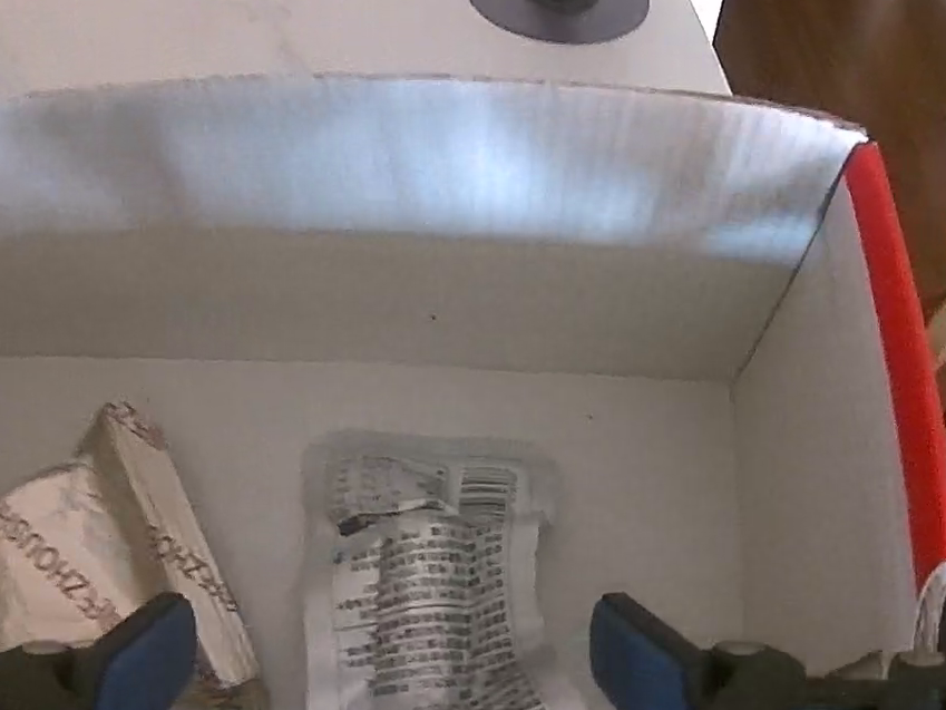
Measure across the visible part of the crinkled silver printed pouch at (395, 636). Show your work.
True size ≈ 5.5 cm
Endpoints: (304, 639), (543, 632)
Size in pixels = √((543 - 304)² + (639 - 632)²) = 239 px
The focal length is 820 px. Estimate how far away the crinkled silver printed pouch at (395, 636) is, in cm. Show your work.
Distance = focal length · true size / size in pixels = 820 · 5.5 / 239 = 18.9 cm
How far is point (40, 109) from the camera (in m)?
0.157
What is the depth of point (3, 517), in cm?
17.5
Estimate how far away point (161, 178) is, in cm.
17.4
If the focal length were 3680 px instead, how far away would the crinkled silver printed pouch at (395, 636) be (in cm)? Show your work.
Distance = focal length · true size / size in pixels = 3680 · 5.5 / 239 = 84.7 cm
